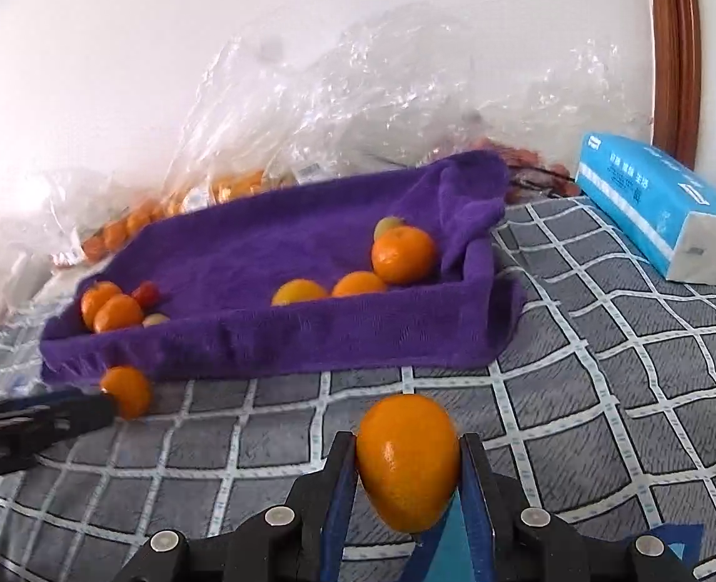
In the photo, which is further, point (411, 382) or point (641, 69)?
point (641, 69)

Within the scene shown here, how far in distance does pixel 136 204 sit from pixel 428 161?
0.407 m

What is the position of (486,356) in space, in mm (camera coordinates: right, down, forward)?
(61, 31, 175)

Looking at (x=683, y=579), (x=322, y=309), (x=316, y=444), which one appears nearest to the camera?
(x=683, y=579)

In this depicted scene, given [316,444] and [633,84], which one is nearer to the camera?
[316,444]

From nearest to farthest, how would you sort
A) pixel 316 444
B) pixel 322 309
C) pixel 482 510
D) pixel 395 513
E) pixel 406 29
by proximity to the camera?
pixel 482 510 < pixel 395 513 < pixel 316 444 < pixel 322 309 < pixel 406 29

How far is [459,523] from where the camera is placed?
0.115 metres

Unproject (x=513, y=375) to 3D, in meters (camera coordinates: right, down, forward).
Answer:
(0.072, 0.038, 0.165)

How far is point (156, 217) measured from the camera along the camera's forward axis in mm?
501

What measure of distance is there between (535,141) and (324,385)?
0.362 meters

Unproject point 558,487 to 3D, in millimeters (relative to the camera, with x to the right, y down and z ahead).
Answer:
(72, 71, 113)

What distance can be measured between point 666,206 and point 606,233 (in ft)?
0.183

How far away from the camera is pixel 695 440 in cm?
10.5

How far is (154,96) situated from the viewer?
47.7cm

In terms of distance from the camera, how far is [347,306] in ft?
0.601

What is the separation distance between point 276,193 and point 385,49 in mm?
172

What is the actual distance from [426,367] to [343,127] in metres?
0.281

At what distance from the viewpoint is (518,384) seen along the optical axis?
15.8 centimetres

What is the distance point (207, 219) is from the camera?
14.84 inches

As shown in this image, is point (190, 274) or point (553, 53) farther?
point (553, 53)

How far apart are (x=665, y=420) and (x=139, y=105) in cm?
69.7

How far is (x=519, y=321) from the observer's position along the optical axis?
190 mm

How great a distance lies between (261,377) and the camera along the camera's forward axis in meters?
0.204
